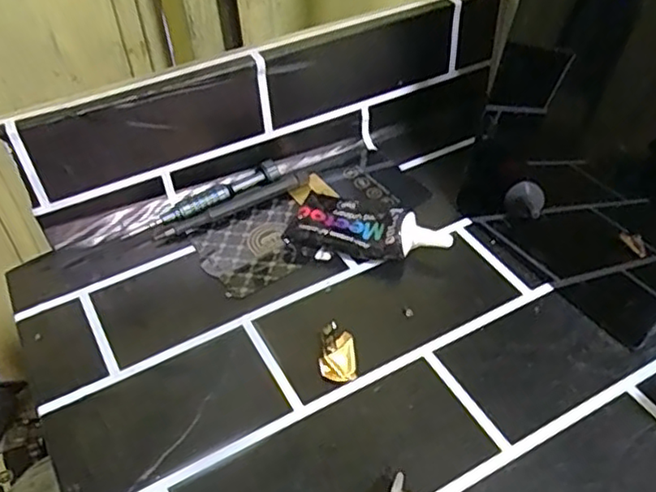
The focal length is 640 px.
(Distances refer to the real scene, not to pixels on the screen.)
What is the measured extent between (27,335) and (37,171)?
0.096 m

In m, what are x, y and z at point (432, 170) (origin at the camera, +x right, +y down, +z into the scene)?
(0.077, -0.056, 0.474)

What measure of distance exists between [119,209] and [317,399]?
0.188 m

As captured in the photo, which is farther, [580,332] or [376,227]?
[376,227]

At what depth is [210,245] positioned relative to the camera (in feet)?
1.356

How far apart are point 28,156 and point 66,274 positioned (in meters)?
0.075

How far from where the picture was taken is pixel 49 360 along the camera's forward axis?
0.360 metres

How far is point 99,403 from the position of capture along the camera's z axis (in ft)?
1.108

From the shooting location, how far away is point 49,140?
0.371 metres

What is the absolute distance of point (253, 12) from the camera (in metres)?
0.779

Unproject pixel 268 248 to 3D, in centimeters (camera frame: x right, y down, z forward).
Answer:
(-3.8, 0.2, 41.0)

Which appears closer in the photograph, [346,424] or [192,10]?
[346,424]

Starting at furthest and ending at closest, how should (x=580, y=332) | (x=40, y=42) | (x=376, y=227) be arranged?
(x=40, y=42) > (x=376, y=227) > (x=580, y=332)

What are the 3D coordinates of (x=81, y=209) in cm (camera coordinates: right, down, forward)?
(-15.6, -2.3, 40.7)

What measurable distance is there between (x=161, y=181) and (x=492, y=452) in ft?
0.862

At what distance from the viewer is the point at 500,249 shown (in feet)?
1.342

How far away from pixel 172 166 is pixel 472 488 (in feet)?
0.870

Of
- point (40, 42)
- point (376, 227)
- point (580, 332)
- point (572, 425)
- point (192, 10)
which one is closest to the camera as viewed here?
point (572, 425)

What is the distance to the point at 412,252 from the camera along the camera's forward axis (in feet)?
1.324

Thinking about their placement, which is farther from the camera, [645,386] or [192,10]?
[192,10]

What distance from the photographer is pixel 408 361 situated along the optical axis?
0.349 m

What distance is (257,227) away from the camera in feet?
1.395

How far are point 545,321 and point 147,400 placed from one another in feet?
0.730
